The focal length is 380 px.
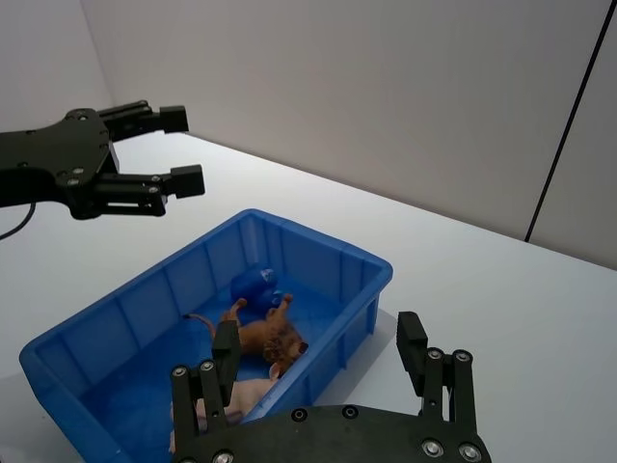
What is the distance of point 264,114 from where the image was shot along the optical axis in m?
0.65

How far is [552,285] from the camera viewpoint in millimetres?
405

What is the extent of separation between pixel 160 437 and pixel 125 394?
0.05m

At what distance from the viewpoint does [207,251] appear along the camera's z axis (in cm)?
38.0

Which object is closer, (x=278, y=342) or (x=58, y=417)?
(x=58, y=417)

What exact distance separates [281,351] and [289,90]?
42.5 centimetres

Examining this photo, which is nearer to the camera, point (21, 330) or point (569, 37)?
point (569, 37)

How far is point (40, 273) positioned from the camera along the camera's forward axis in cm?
45.7

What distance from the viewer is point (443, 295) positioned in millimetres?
399

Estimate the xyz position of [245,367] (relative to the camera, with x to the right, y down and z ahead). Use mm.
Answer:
(-54, 119, 331)

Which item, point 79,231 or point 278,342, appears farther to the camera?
point 79,231

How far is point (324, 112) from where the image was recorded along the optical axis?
57.7 cm

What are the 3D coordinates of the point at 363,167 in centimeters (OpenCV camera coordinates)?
(8.7, -9.9, 58.0)

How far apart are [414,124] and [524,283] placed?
236mm

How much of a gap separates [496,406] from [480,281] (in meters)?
0.15

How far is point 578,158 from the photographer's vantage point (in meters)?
0.40

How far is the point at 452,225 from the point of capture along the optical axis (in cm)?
50.3

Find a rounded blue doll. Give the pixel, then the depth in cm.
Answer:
(253,284), 38.3 cm
